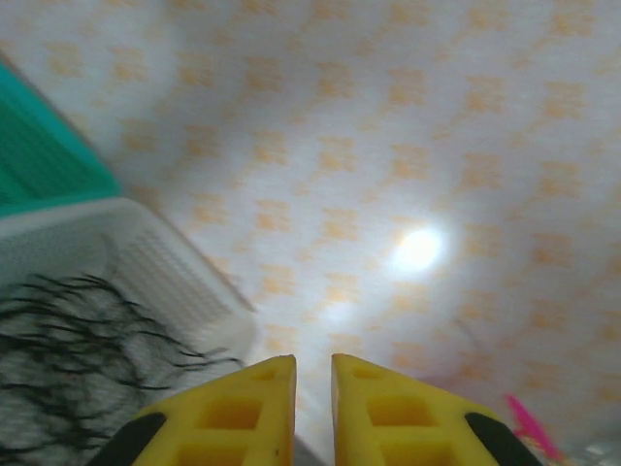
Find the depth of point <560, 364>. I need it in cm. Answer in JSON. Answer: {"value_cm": 52.8}
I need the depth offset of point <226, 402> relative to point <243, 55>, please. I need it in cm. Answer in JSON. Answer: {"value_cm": -42.2}
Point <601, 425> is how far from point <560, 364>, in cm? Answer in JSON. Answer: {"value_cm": 11.1}
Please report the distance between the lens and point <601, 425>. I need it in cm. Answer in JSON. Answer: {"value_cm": 53.8}
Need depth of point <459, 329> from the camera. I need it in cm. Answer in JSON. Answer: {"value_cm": 53.7}
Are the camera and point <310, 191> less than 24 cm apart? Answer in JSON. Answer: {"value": false}
